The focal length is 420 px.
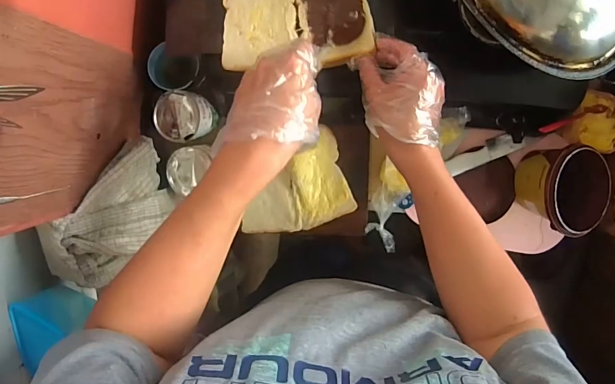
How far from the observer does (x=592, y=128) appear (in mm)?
593

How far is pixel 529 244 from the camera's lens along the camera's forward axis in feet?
2.136

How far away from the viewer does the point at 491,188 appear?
62.1 cm

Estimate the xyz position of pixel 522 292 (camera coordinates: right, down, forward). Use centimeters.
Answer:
(22.0, 10.1, 37.2)

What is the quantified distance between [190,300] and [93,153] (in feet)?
0.775

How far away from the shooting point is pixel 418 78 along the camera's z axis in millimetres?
414

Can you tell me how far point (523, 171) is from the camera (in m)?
0.594

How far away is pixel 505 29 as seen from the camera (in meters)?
0.394

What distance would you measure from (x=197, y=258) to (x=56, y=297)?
31.4 centimetres

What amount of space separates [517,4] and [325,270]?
437mm

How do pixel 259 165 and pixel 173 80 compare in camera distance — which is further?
pixel 173 80

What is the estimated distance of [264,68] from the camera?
1.210 feet

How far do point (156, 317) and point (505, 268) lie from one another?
342mm

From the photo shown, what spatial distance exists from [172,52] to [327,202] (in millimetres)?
321

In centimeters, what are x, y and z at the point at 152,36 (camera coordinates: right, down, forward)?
(-23.2, -23.6, 56.7)

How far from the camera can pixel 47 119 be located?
360 mm

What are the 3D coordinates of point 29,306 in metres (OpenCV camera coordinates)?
(-0.383, 0.162, 0.467)

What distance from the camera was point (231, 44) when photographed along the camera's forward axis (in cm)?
47.3

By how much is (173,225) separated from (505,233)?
53.5 centimetres
